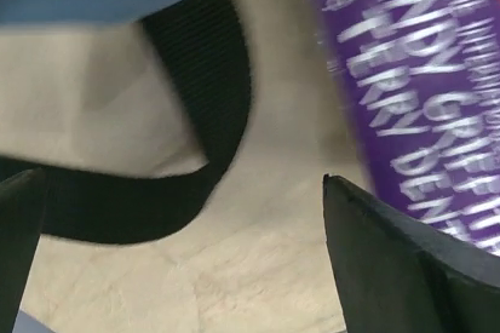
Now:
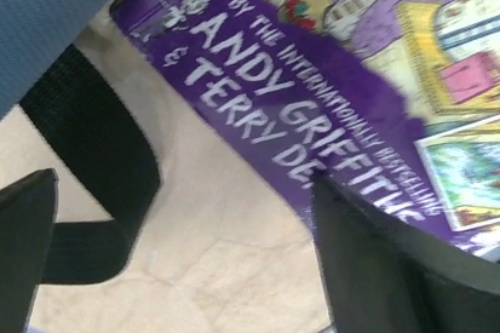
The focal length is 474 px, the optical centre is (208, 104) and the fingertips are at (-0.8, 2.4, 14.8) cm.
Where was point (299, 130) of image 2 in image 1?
[438, 129]
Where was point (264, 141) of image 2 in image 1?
[392, 135]
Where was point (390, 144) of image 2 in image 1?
out of view
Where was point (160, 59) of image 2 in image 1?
[320, 1]
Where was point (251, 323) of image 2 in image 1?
[244, 320]
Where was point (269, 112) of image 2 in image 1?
[415, 98]
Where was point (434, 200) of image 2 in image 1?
out of view
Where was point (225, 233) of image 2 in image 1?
[268, 217]
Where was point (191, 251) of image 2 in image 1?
[218, 230]
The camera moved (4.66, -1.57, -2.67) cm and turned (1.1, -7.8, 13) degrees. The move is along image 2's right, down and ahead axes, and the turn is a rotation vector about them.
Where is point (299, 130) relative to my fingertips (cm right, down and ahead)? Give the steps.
In image 1: (438, 129)
Lens distortion: small
With the camera's turn undone = (438, 129) rotated by (-1.1, 7.8, -13) degrees = (524, 76)
Shift in x = 524 − 299 = 225 px
Pixels from centre = 524 − 208 = 316 px
Depth = (focal length × move right − pixels from centre × move ahead) ÷ shift = (474 × 4.66 − 316 × (-2.67)) ÷ 225 = (2208.84 − (-843.72)) ÷ 225 = 3052.56 ÷ 225 = 13.6 cm
Right of the camera = (x − centre x) × depth ÷ focal length = (299 − 208) × 13.6 ÷ 474 = 2.6 cm
Down from the camera = (y − centre y) × depth ÷ focal length = (130 − 104) × 13.6 ÷ 474 = 0.7 cm
Offset = (right, down, depth) − fingertips = (2.6, 0.7, 13.6) − (-0.8, 2.4, 14.8) = (3.4, -1.7, -1.2) cm
Would the fingertips close on that exact spot? no
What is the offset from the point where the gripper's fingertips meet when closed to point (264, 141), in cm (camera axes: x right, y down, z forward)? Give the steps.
In image 1: (392, 135)
Lens distortion: small
With the camera's turn undone = (392, 135) rotated by (-1.1, 7.8, -13) degrees = (474, 94)
Shift in x = 474 − 264 = 210 px
Pixels from centre = 474 − 208 = 266 px
Depth = (focal length × move right − pixels from centre × move ahead) ÷ shift = (474 × 4.66 − 266 × (-2.67)) ÷ 210 = (2208.84 − (-710.22)) ÷ 210 = 2919.06 ÷ 210 = 13.9 cm
Right of the camera = (x − centre x) × depth ÷ focal length = (264 − 208) × 13.9 ÷ 474 = 1.6 cm
Down from the camera = (y − centre y) × depth ÷ focal length = (141 − 104) × 13.9 ÷ 474 = 1.1 cm
Offset = (right, down, depth) − fingertips = (1.6, 1.1, 13.9) − (-0.8, 2.4, 14.8) = (2.4, -1.3, -0.9) cm
Would the fingertips close on that exact spot? maybe
